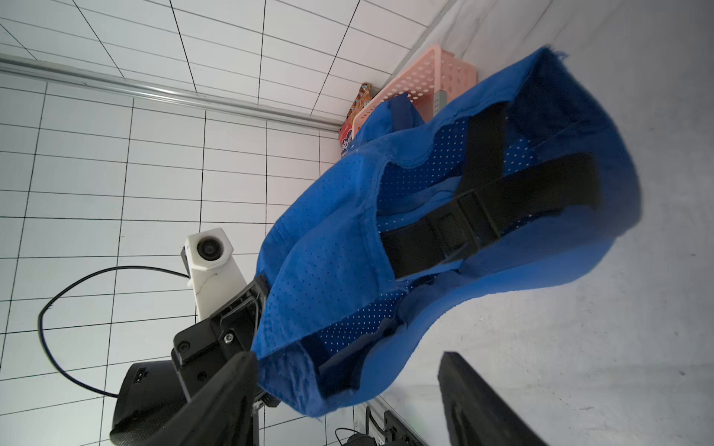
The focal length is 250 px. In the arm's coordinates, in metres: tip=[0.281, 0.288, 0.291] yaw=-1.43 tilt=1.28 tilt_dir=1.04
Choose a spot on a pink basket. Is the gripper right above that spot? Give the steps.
Pink basket: at (437, 71)
Going straight down, the gripper lands at: (686, 321)
Error right in the picture ≈ -0.137 m
Error up in the picture ≈ 0.275 m
Picture right, in the arm's axes = (cos(yaw), sin(yaw)) = (cos(-1.43), sin(-1.43)) = (0.140, -0.990)
Picture up, in the arm's axes = (-sin(yaw), cos(yaw)) = (0.990, 0.140)
Move = error right × picture right + error up × picture up = -0.137 × (0.140, -0.990) + 0.275 × (0.990, 0.140) = (0.253, 0.174) m
Target = tip + move = (0.281, 0.288) + (0.253, 0.174) = (0.534, 0.462) m
Length of the move = √(0.253² + 0.174²) = 0.307 m
Lined up (within 0.02 m)? 0.307 ≥ 0.02, so no
